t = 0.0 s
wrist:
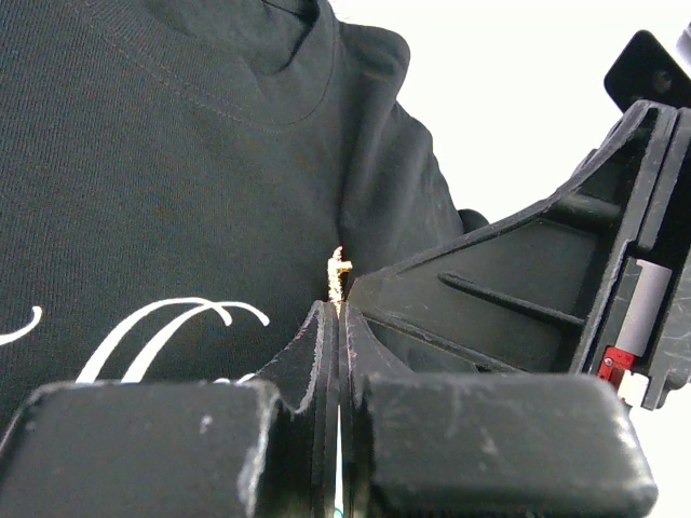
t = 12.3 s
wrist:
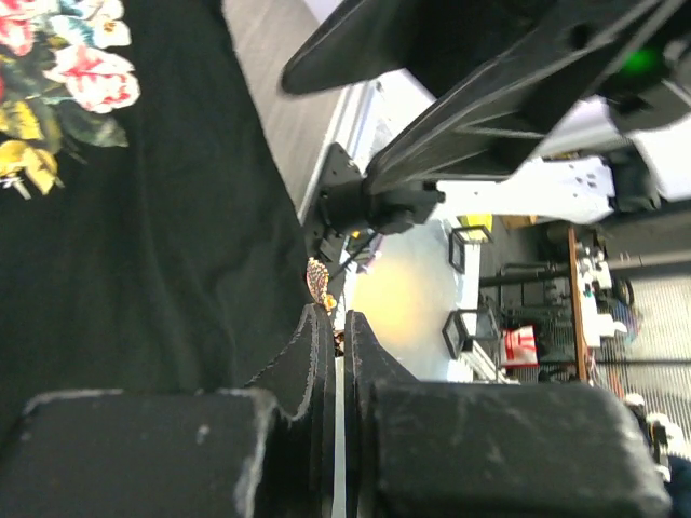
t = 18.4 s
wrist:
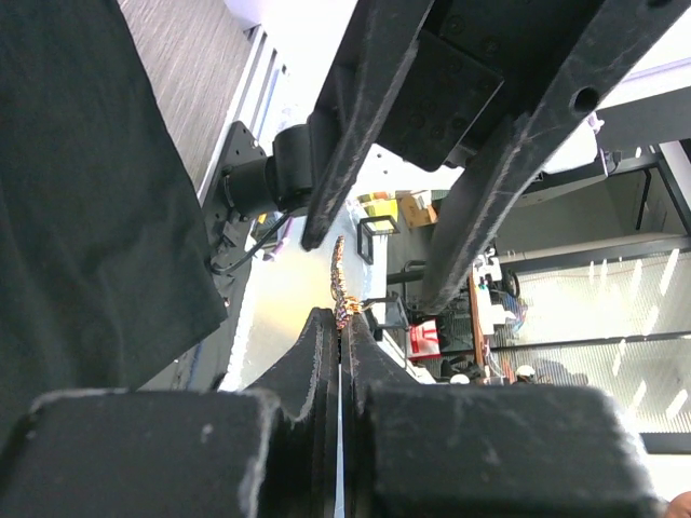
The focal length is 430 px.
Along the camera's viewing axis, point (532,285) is 410.0 centimeters out.
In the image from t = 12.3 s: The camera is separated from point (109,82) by 31.6 centimeters.
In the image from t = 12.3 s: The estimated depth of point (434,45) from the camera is 19.3 centimeters.
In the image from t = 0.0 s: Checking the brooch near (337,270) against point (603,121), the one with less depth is the brooch near (337,270).
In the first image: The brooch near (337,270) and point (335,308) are 2.7 centimeters apart.
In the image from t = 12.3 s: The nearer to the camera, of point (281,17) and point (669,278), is point (281,17).
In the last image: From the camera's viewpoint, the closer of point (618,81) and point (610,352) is point (618,81).
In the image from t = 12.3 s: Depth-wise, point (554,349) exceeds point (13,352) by 313.3 centimeters.
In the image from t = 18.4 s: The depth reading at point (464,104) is 16.6 centimeters.
